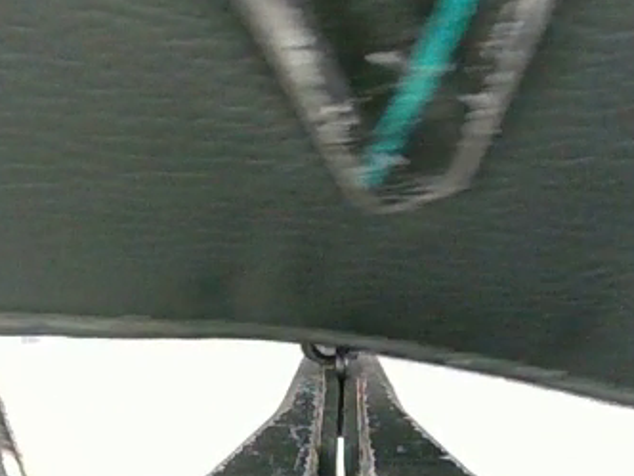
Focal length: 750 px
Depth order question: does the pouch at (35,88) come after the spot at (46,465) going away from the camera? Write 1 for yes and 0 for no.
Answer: 0
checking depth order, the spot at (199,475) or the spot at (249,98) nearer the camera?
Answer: The spot at (249,98)
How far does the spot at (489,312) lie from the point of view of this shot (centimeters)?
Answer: About 10.3 cm
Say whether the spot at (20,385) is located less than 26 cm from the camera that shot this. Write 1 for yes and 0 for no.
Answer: 0
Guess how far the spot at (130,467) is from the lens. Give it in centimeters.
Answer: About 32.3 cm
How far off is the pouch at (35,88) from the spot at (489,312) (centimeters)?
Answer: About 6.5 cm
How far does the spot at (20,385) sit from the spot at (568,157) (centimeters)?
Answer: About 30.2 cm
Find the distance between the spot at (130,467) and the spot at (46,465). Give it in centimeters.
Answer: About 3.4 cm
